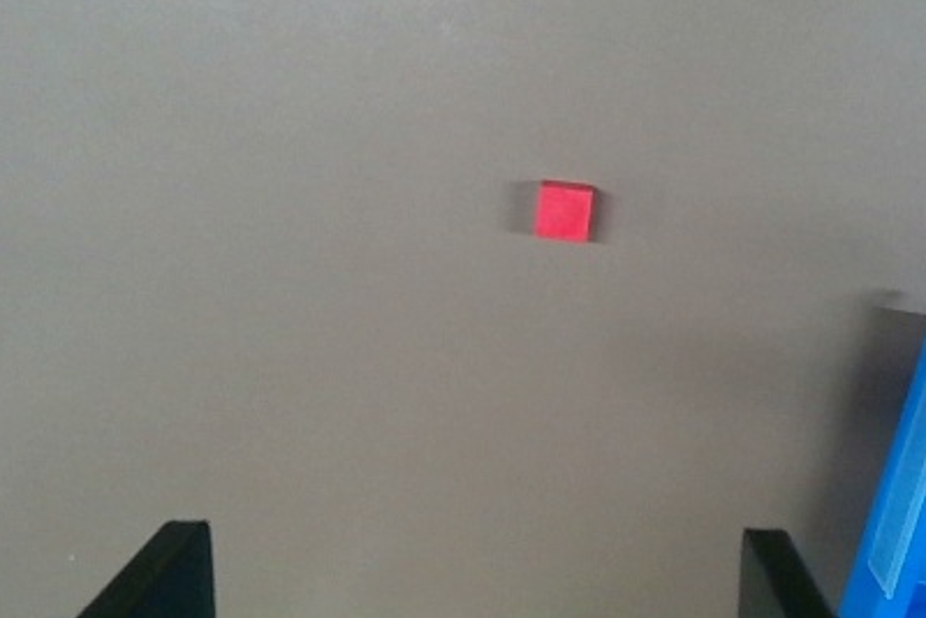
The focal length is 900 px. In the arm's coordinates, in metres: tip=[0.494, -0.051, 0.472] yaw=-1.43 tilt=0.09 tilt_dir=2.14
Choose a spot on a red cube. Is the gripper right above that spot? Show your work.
Red cube: at (563, 214)
Where the gripper would land: (577, 249)
Error right in the picture ~ -0.008 m
Error up in the picture ~ 0.027 m
Picture right, in the arm's axes = (cos(yaw), sin(yaw)) = (cos(-1.43), sin(-1.43)) = (0.140, -0.990)
Picture up, in the arm's axes = (-sin(yaw), cos(yaw)) = (0.990, 0.140)
Move = error right * picture right + error up * picture up = -0.008 * (0.140, -0.990) + 0.027 * (0.990, 0.140) = (0.026, 0.012) m
Target = tip + move = (0.494, -0.051) + (0.026, 0.012) = (0.520, -0.039) m
Length of the move = sqrt(0.026**2 + 0.012**2) = 0.029 m
Lined up (within 0.02 m)? 0.029 >= 0.02, so no
